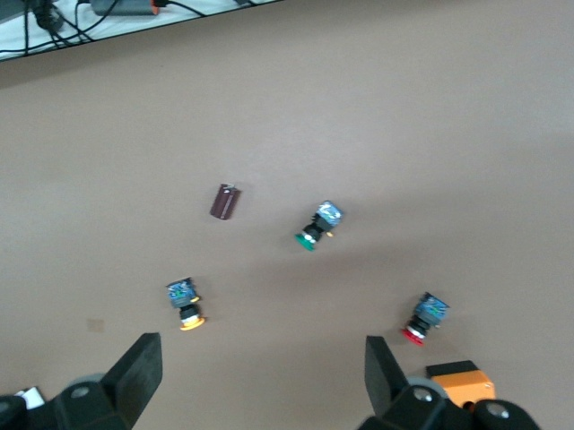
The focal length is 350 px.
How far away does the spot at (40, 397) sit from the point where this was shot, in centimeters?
About 61.3 cm.

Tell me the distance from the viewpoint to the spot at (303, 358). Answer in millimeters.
The spot at (303, 358) sits about 579 mm away.

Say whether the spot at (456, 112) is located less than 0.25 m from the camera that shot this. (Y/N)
N.

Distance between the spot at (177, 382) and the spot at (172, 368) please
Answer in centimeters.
It's about 2.7 cm.

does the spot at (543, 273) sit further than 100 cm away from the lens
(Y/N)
N.

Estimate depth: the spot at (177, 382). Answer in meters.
Roughly 0.600 m.

